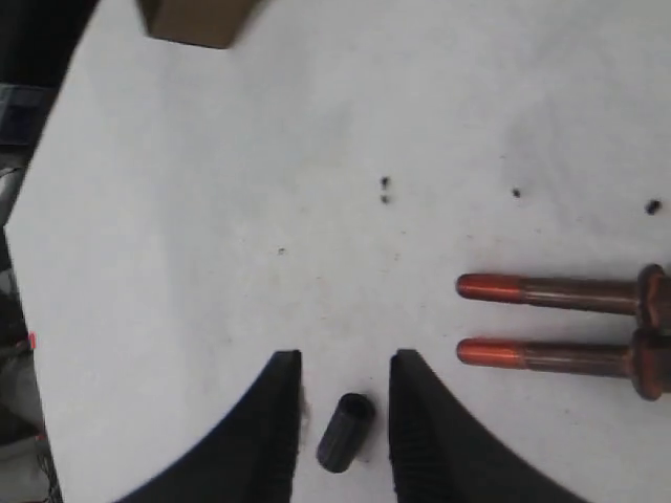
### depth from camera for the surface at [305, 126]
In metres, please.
0.274 metres

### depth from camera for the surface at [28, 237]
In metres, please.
0.633 metres

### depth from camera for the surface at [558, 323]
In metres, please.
0.179 metres

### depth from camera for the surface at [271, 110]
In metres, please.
0.295 metres

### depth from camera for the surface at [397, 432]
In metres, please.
0.102 metres

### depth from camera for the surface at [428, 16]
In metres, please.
0.221 metres

